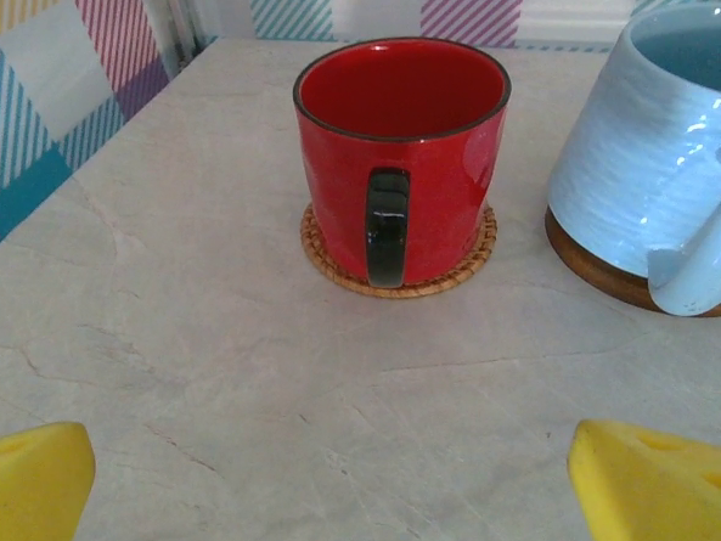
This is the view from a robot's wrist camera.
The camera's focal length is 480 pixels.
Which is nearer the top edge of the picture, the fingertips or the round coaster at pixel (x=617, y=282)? The round coaster at pixel (x=617, y=282)
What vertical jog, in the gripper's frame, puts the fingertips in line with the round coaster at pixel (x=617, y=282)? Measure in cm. 2.9 centimeters down
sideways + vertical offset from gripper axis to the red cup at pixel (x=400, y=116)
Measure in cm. 3.8 centimeters to the right / 3.6 centimeters up
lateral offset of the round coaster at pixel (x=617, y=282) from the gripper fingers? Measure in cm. 13.5 centimeters to the right
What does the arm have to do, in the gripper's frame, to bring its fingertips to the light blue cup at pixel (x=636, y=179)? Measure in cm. 12.5 centimeters to the right / 2.1 centimeters up / 11.8 centimeters forward
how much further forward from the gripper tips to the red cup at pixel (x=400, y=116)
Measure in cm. Roughly 18.1 centimeters
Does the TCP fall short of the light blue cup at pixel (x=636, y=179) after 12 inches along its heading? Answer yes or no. No
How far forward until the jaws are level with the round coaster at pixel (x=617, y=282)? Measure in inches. Roughly 5.0 inches
